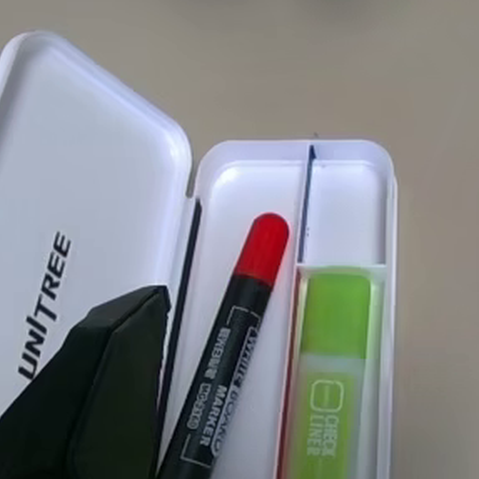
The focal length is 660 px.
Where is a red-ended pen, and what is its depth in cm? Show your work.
Position in the image: (194, 449)
Opposite edges: (201, 358), (245, 374)
Apparent size = sqrt((245 - 201)^2 + (374 - 358)^2) = 47 px
True size: about 1.7 cm
Distance = focal length * true size / apparent size = 660 * 1.7 / 47 = 23.9 cm
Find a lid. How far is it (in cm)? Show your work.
Position in the image: (337, 296)
Opposite edges: (304, 311), (368, 316)
Apparent size = sqrt((368 - 304)^2 + (316 - 311)^2) = 64 px
True size: about 2.5 cm
Distance = focal length * true size / apparent size = 660 * 2.5 / 64 = 25.8 cm
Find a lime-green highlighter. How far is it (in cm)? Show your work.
Position in the image: (334, 329)
Opposite edges: (289, 411), (357, 419)
Apparent size = sqrt((357 - 289)^2 + (419 - 411)^2) = 68 px
True size: about 2.5 cm
Distance = focal length * true size / apparent size = 660 * 2.5 / 68 = 24.3 cm
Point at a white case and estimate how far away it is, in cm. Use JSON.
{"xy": [70, 157], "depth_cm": 24.5}
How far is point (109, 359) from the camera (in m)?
0.096
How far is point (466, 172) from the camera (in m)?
0.293
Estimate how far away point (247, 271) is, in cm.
26.3
